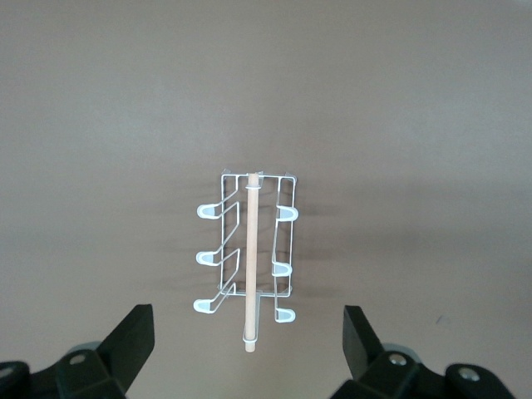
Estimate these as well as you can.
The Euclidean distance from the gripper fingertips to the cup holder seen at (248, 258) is 0.267 m.
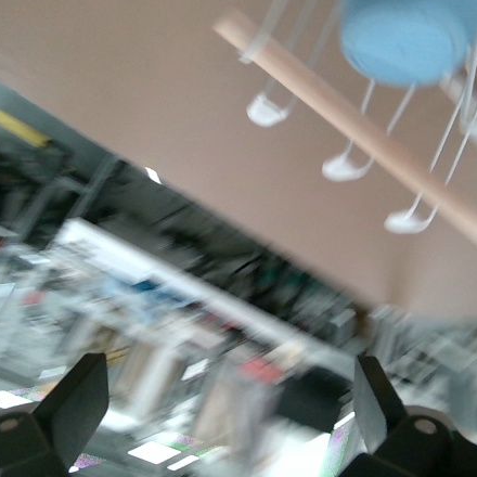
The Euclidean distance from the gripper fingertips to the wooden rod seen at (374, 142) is 0.134 m.
